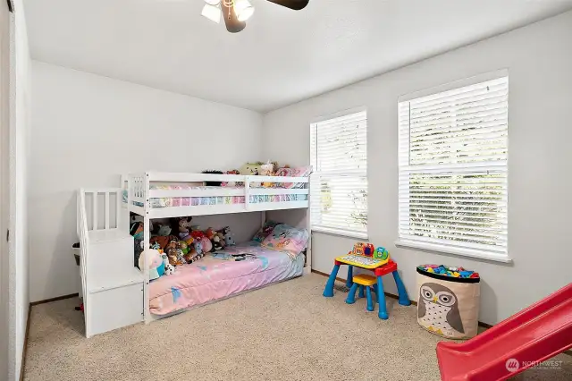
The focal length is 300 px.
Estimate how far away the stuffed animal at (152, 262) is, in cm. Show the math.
Edge pixels: (151, 248), (151, 280)
Actual size ≈ 27.9 cm
Apparent size = 280 − 248 = 32 px
Distance from the camera = focal length × actual size / apparent size = 300 × 27.9 / 32 = 261.6 cm
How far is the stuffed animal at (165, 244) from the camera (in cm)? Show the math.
Edge pixels: (150, 246), (180, 245)
Actual size ≈ 32.1 cm
Apparent size = √((180 − 150)² + (246 − 245)²) = 30 px
Distance from the camera = focal length × actual size / apparent size = 300 × 32.1 / 30 = 321.0 cm
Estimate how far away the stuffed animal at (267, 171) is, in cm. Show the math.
Edge pixels: (267, 161), (265, 187)
Actual size ≈ 36.2 cm
Apparent size = √((267 − 265)² + (187 − 161)²) = 26 px
Distance from the camera = focal length × actual size / apparent size = 300 × 36.2 / 26 = 417.7 cm
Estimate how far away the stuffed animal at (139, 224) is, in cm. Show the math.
Edge pixels: (139, 214), (139, 237)
Actual size ≈ 24.1 cm
Apparent size = 237 − 214 = 23 px
Distance from the camera = focal length × actual size / apparent size = 300 × 24.1 / 23 = 314.3 cm
